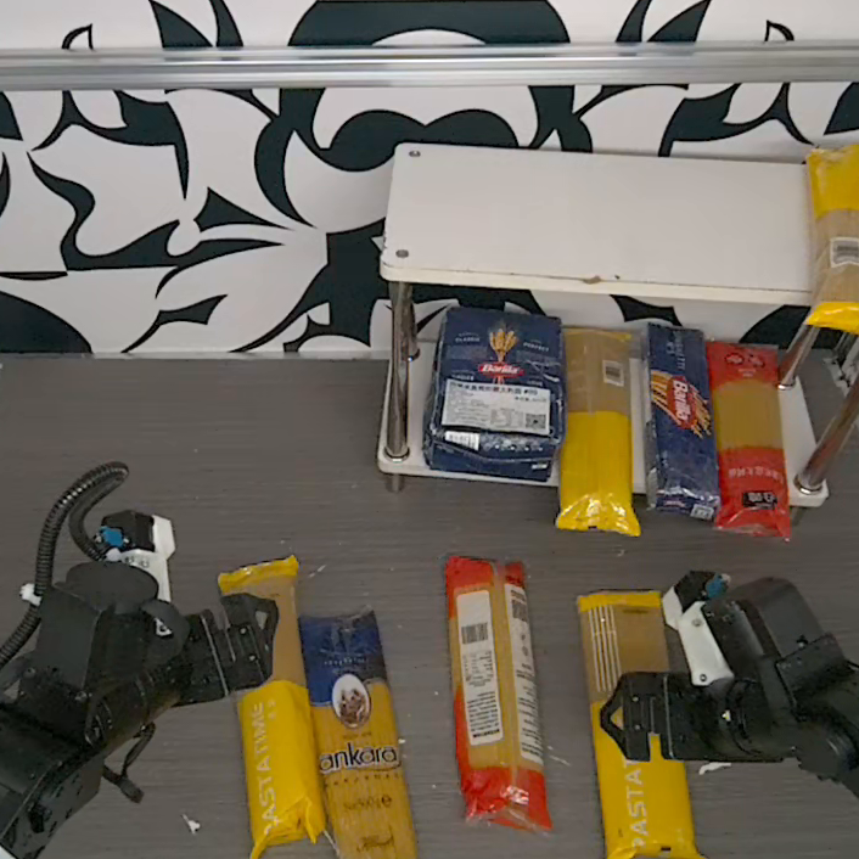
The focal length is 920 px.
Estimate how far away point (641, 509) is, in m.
0.991
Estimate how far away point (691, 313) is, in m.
1.244
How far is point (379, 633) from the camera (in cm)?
96.6
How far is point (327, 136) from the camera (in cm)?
103.7
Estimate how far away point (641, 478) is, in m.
1.027
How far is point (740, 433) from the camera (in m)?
1.044
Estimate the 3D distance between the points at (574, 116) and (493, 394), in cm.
32.1
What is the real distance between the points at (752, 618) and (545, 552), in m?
0.419
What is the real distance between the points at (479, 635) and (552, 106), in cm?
57.7
